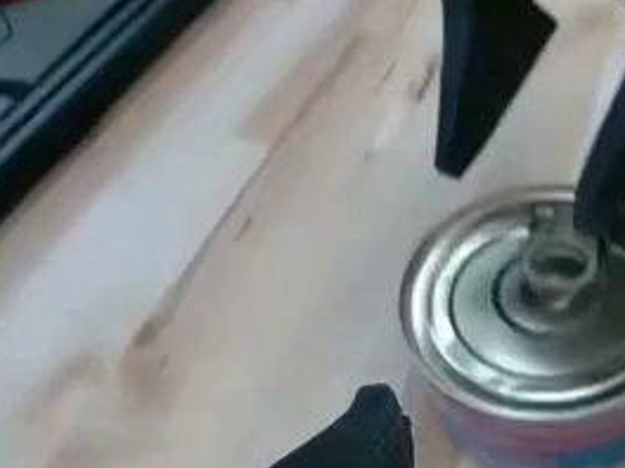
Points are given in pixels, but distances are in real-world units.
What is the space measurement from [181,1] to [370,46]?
114 millimetres

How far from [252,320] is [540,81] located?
17.2cm

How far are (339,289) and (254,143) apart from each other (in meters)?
0.104

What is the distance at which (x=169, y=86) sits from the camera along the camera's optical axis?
1.350 ft

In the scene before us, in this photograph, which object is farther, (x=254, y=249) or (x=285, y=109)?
(x=285, y=109)

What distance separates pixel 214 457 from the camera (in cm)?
25.1

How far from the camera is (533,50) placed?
10.94 inches

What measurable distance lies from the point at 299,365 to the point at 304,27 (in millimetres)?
219

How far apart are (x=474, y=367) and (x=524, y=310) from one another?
0.022 m

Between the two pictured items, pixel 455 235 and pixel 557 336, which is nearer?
pixel 557 336

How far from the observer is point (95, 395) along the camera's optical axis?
28.2cm

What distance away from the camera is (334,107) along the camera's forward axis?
0.368 m

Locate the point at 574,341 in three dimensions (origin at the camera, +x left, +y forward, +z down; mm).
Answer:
(-69, 193, 28)

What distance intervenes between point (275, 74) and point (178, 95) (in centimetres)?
4.8

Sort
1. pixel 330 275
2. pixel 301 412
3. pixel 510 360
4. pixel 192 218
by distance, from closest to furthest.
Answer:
pixel 510 360 < pixel 301 412 < pixel 330 275 < pixel 192 218

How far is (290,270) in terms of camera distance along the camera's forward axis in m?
0.301

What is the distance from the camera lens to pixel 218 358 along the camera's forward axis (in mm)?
280

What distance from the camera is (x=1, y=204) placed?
1.194 ft

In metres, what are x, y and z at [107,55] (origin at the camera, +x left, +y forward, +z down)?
(0.096, 0.413, -0.086)

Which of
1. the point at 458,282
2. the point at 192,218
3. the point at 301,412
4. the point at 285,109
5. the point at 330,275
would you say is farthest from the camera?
the point at 285,109

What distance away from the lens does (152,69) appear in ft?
1.403

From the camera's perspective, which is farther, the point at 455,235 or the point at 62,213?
the point at 62,213

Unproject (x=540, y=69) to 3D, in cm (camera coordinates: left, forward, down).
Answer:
(-10.7, 35.3, -7.8)
